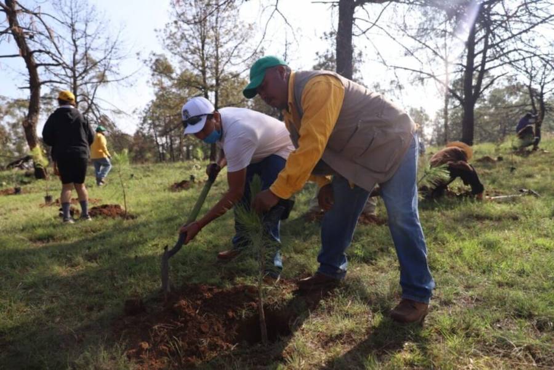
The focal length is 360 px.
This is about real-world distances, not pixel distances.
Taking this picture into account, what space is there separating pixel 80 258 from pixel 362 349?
10.1 feet

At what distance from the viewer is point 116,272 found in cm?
347

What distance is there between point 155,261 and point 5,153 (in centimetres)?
2013

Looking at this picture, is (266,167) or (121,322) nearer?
(121,322)

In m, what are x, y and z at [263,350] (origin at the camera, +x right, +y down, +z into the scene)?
(-0.08, 1.00, 2.20)

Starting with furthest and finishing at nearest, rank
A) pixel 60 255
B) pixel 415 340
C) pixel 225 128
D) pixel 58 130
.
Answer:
pixel 58 130, pixel 60 255, pixel 225 128, pixel 415 340

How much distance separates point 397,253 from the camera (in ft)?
7.66

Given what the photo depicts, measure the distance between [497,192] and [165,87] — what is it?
15609 mm

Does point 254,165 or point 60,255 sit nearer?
point 254,165

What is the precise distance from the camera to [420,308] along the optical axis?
2.29m

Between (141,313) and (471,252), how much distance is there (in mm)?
2927

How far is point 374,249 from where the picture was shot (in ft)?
12.0

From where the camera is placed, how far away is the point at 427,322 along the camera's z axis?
2340 millimetres

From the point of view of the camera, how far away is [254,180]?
2375 mm

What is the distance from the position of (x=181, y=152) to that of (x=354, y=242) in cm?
3465

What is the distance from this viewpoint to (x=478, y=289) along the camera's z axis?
2.73m

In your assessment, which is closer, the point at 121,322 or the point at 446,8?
the point at 121,322

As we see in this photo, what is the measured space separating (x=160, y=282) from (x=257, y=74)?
6.70 ft

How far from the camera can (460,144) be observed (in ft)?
19.7

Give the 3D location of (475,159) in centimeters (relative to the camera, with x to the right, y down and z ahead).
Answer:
(553, -70, 1011)

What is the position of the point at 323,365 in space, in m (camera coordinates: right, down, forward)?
(0.26, 1.01, 2.02)

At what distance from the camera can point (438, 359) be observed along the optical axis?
1969 mm

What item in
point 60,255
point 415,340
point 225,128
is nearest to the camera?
point 415,340
